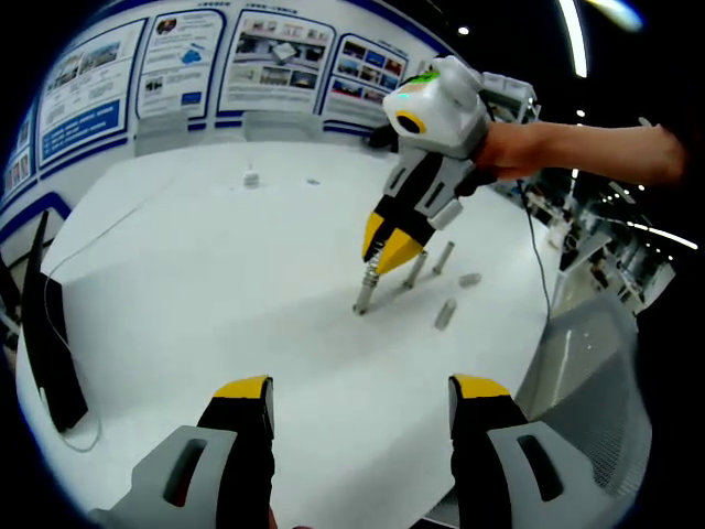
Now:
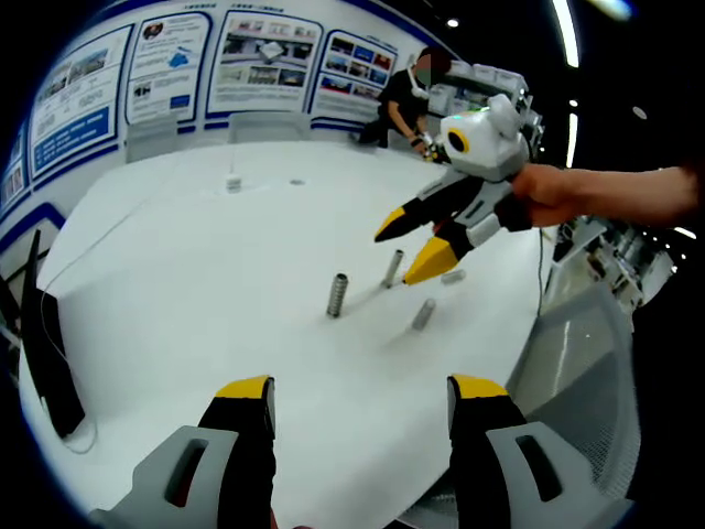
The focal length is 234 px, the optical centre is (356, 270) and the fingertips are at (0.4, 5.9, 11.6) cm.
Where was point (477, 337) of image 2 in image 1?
[492, 339]
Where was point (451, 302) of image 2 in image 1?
[467, 304]
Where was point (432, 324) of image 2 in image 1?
[452, 324]
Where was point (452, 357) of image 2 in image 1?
[465, 359]
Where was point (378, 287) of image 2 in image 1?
[400, 286]
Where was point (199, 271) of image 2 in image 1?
[211, 266]
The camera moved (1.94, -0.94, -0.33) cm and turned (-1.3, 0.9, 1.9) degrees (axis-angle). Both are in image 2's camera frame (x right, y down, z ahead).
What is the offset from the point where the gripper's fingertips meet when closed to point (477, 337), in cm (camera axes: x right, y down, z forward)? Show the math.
Same point in image 1: (492, 339)
Lens distortion: too large to triangulate
Depth by eye ≈ 28.4 cm
Right of the camera ≈ 16.7 cm
Down from the camera ≈ 9.4 cm
Offset = (right, down, depth) − fingertips = (16.7, 9.4, 28.4) − (0.4, 5.9, 11.6) = (16.3, 3.5, 16.8) cm
If I closed now, would that point be between the fingertips? no
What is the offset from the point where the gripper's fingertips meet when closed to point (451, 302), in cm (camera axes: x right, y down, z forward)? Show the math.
Same point in image 1: (467, 304)
Lens distortion: too large to triangulate
Depth by eye ≈ 33.0 cm
Right of the camera ≈ 14.2 cm
Down from the camera ≈ 4.9 cm
Offset = (right, down, depth) − fingertips = (14.2, 4.9, 33.0) − (0.4, 5.9, 11.6) = (13.8, -1.0, 21.4) cm
If I closed now, would that point be between the fingertips? no
